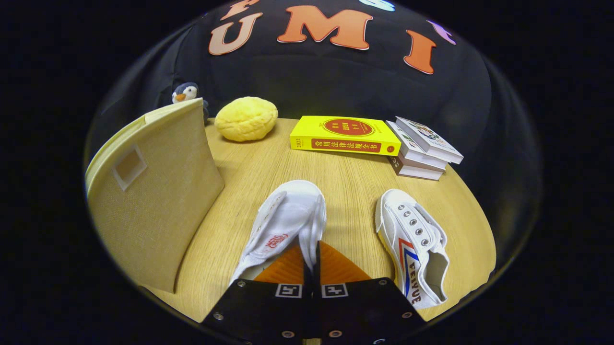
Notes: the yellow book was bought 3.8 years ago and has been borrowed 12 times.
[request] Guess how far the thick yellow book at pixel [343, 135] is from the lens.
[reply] 34.0cm
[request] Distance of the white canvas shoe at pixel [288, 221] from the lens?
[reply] 14.6cm
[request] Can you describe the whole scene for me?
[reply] A gripper with orange fingers reaches over a wood-grain table towards a pair of white shoes. Behind them are books, a round yellow item and a small penguin toy, with a pale box-like object on the left. A dark cloth with colourful letters hangs at the back.
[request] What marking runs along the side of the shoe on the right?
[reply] Red and blue stripes
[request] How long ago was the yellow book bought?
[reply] 3.8 years ago
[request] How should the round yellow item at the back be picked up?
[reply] Gently, with a light squeeze around its sides
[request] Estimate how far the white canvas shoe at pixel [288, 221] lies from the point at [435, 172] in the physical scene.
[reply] 40.7cm
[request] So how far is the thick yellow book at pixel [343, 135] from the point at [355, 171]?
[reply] 10.0cm
